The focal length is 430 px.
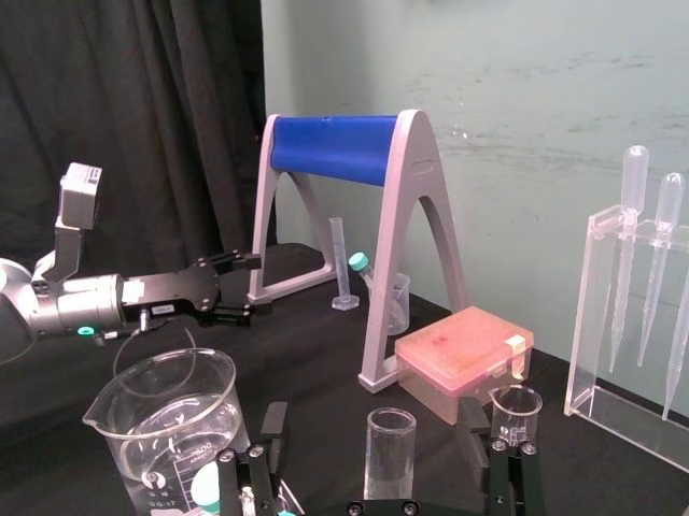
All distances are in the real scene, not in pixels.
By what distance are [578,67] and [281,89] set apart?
0.951 metres

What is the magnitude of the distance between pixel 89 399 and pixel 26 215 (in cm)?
87.2

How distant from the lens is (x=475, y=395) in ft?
1.292

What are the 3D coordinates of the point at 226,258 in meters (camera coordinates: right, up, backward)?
(-0.144, 0.008, -0.500)

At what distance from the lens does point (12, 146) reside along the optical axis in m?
1.042

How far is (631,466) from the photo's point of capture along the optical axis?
332 mm

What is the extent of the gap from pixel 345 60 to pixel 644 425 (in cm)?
96.3

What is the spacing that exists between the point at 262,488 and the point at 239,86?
957 millimetres

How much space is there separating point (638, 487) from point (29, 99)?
53.12 inches

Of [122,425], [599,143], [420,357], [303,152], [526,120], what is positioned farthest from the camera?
[526,120]

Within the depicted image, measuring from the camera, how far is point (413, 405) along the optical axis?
1.386 ft

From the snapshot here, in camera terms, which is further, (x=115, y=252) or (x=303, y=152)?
(x=115, y=252)

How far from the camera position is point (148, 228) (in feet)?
3.886

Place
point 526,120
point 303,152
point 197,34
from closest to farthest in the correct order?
point 303,152 < point 526,120 < point 197,34

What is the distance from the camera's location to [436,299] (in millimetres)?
991

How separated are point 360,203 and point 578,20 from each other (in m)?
0.668

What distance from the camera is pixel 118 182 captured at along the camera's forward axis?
1.151 metres

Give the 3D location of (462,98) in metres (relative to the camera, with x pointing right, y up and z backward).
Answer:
(0.212, 0.311, -0.786)

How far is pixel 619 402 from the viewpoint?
388mm

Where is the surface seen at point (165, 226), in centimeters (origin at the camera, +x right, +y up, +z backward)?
(-50.8, 10.7, -117.0)

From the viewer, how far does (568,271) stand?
27.91 inches

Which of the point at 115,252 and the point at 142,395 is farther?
the point at 115,252
